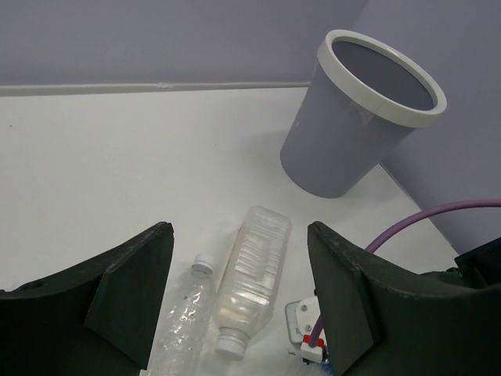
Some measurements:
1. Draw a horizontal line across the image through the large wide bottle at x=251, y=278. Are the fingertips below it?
No.
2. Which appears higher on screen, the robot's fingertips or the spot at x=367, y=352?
The robot's fingertips.
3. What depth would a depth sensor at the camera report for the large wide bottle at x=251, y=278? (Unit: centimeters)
43.0 cm.
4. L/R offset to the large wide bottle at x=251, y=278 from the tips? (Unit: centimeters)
Right: 0.5 cm.
